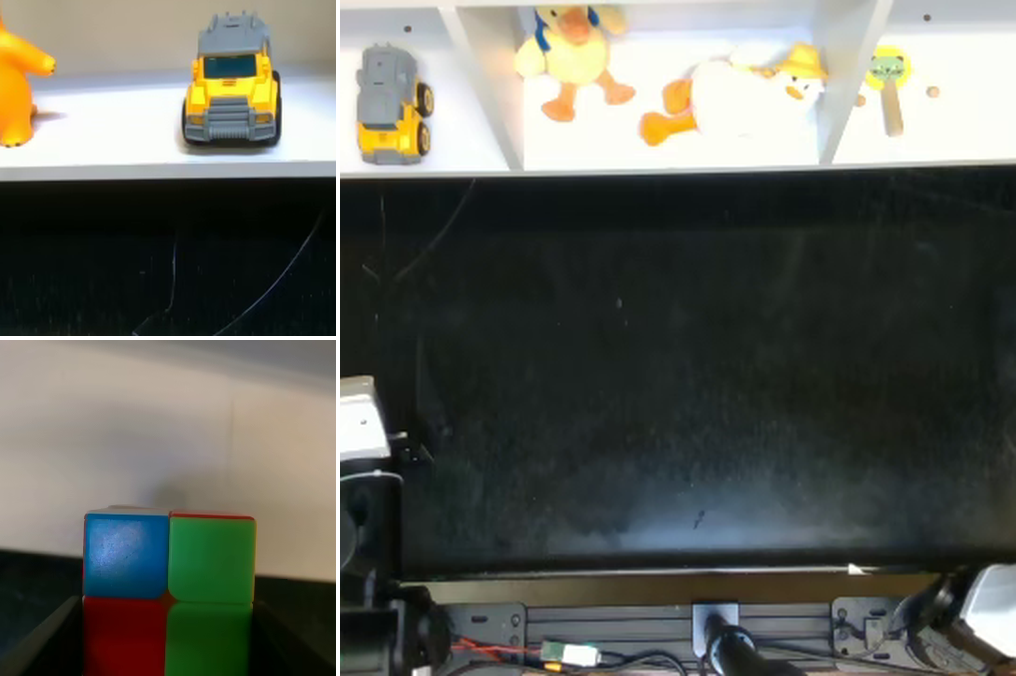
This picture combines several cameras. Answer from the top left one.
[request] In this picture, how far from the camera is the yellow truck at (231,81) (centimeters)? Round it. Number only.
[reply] 29
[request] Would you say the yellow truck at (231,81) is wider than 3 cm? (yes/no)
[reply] Yes.
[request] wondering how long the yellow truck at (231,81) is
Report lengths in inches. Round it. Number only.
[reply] 3
